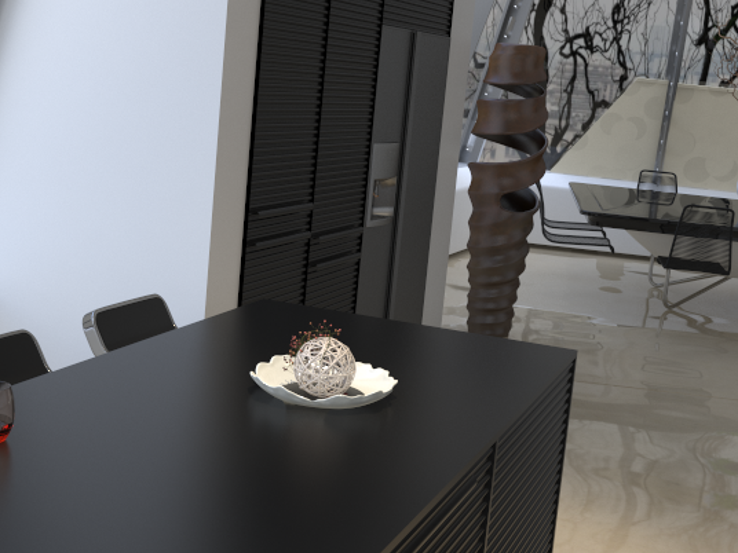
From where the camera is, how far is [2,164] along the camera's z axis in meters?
4.71

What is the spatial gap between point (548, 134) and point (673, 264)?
13.0 feet

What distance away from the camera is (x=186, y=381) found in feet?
9.29

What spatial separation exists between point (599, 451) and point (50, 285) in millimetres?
2496

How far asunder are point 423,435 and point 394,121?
3.55m

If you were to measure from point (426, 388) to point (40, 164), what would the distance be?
7.47 feet

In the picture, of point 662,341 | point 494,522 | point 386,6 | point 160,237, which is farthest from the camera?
point 662,341

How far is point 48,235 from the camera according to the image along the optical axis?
15.3 feet

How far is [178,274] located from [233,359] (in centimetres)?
148

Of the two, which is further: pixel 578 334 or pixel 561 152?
pixel 561 152

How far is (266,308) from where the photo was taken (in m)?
3.72

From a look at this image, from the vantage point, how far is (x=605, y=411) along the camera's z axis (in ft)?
20.2

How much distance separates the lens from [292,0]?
4.75m

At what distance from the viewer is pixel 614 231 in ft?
38.5

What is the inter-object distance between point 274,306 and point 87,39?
1.41 m

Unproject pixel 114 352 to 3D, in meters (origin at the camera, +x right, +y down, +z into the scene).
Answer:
(-0.62, 0.19, 3.03)

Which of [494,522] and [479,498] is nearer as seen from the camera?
[479,498]

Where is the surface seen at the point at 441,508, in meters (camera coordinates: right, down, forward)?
(0.14, 0.44, 2.31)

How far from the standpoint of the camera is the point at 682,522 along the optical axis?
184 inches

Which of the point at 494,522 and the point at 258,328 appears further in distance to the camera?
the point at 258,328

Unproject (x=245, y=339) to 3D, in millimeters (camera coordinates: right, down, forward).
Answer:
(-330, 168, 3301)

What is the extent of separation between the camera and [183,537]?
194 cm

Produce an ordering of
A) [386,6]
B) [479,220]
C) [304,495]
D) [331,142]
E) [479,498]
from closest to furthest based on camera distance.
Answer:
1. [304,495]
2. [479,498]
3. [331,142]
4. [386,6]
5. [479,220]
